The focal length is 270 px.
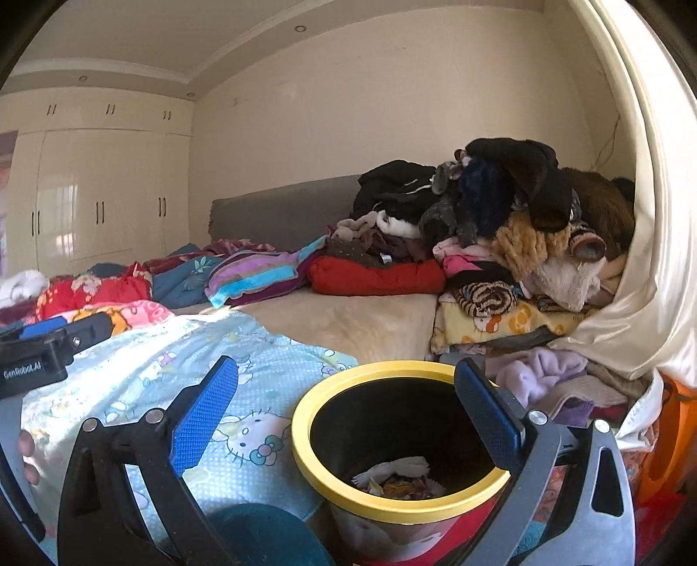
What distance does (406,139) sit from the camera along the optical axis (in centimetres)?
163.0

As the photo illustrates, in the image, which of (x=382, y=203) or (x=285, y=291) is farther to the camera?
(x=382, y=203)

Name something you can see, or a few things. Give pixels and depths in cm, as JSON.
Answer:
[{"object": "yellow-rimmed bin", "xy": [304, 434], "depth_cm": 25.2}, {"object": "trash", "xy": [402, 476], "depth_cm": 36.9}]

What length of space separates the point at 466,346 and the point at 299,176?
1820 millimetres

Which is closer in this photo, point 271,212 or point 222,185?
point 271,212

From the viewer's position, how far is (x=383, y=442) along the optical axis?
40.3cm

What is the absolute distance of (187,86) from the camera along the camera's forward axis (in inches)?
81.43

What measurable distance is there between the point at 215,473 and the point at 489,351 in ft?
2.87

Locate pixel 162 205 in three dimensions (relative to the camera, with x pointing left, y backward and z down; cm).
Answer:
(212.1, -244.4, -93.1)

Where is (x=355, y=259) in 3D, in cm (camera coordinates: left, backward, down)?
(-3.4, -101.6, -10.2)

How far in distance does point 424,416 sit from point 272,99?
2.68 meters

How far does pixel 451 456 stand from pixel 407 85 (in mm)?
2117

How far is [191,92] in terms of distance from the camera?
222.3 cm

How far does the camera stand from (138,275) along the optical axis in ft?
2.83

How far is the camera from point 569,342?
53.8 centimetres

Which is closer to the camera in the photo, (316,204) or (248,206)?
(316,204)

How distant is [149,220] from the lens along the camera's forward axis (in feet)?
7.63

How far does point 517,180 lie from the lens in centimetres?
66.9
